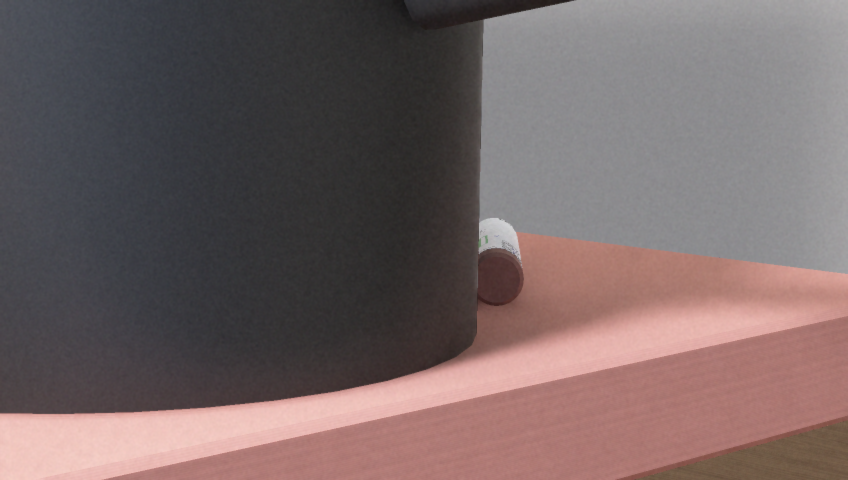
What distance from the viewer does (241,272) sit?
0.405 m

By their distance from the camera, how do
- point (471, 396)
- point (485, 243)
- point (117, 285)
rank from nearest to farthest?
point (117, 285) → point (471, 396) → point (485, 243)

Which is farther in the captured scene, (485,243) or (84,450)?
(485,243)

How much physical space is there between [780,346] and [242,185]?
0.517ft

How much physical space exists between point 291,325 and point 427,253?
0.040 meters

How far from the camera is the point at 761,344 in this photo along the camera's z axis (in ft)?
1.608

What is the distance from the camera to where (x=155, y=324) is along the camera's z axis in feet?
1.314

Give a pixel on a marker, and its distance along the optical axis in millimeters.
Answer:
(498, 263), 518 millimeters

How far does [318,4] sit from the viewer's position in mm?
405

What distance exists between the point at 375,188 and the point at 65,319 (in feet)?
0.225

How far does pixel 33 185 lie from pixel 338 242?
62mm

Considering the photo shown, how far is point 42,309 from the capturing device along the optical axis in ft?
1.306

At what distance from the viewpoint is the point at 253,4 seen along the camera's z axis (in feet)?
1.303

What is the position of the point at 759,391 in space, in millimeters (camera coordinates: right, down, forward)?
(80, 36, 491)

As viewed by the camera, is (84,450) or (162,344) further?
(162,344)

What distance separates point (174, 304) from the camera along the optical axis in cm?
40.1

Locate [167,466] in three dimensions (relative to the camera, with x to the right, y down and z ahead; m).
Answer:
(-0.046, 0.041, 0.370)

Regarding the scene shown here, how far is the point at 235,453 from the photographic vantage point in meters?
0.381
